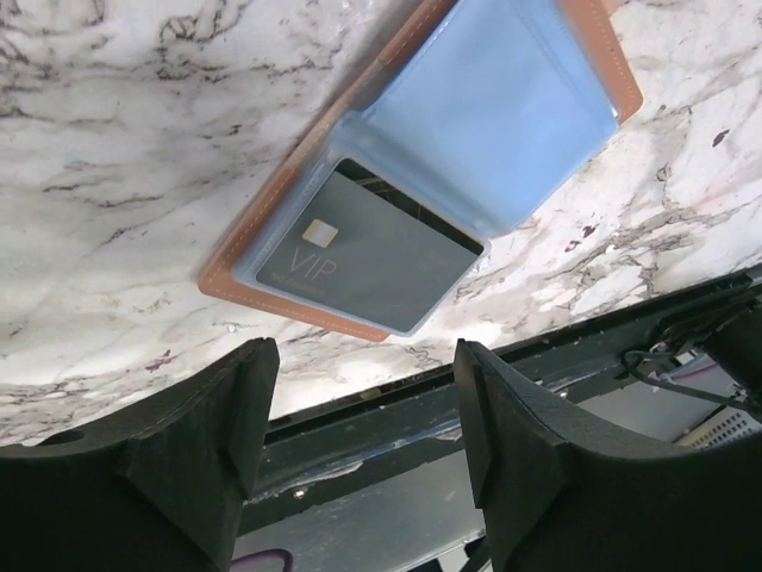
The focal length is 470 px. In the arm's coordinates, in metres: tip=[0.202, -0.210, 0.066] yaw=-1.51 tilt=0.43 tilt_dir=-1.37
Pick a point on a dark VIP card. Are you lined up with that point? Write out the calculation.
Dark VIP card: pixel (366, 253)
Where the gripper would land: (324, 273)
Offset right in the image ≈ 0.017 m
Offset up in the image ≈ 0.004 m
Image right, in the arm's axes = (cos(yaw), sin(yaw)) = (cos(-1.51), sin(-1.51)) = (0.061, -0.998)
Image up, in the arm's axes = (-sin(yaw), cos(yaw)) = (0.998, 0.061)
Move = offset right * image right + offset up * image up = 0.017 * (0.061, -0.998) + 0.004 * (0.998, 0.061) = (0.005, -0.017) m
Target = tip + move = (0.202, -0.210) + (0.005, -0.017) = (0.207, -0.227) m
Length of the move = sqrt(0.005^2 + (-0.017)^2) = 0.018 m
Lined up (within 0.02 m)? 0.018 < 0.02, so yes
